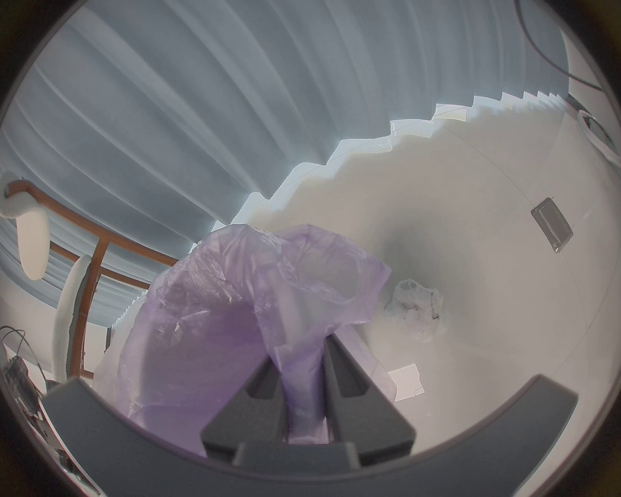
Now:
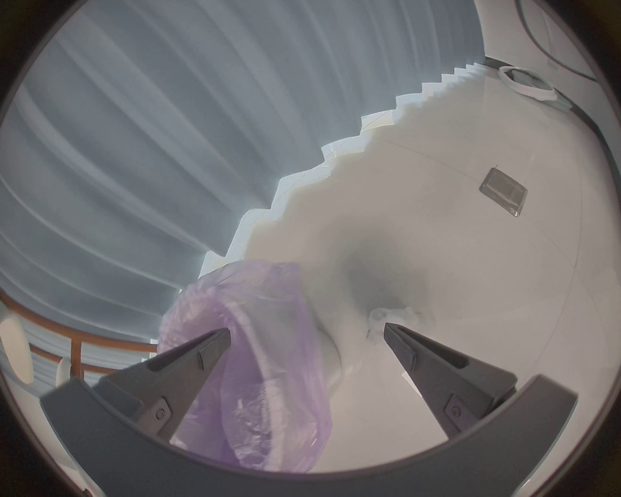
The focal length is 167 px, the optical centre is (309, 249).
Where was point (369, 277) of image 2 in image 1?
[404, 253]
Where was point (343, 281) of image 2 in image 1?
[378, 249]
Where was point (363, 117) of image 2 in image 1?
[438, 105]
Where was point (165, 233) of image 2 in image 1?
[218, 163]
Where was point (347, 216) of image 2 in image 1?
[399, 192]
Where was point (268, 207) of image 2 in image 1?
[323, 163]
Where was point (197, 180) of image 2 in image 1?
[262, 120]
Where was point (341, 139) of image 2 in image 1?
[410, 120]
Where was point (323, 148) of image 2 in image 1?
[392, 122]
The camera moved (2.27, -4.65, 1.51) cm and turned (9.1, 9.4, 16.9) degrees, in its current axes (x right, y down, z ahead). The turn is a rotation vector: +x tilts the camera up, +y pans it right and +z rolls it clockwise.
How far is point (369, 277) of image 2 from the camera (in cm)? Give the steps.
Same point in image 1: (404, 253)
Lens distortion: too large to triangulate
Depth by eye: about 32.8 cm
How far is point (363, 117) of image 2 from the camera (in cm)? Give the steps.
Same point in image 1: (438, 105)
Lens distortion: too large to triangulate
Depth by eye: about 49.4 cm
